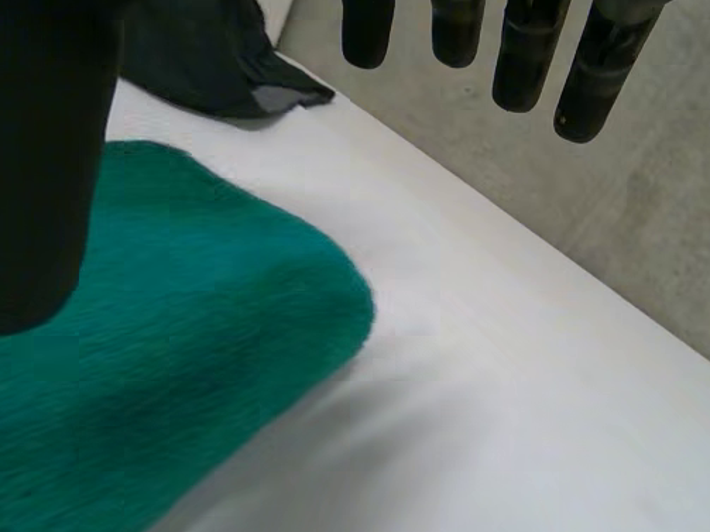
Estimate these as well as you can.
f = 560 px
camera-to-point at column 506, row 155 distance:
70.4 cm.
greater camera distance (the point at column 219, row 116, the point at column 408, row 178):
The point at column 408, row 178.
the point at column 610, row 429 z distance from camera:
36.4 cm.
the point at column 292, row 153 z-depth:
51.9 cm.
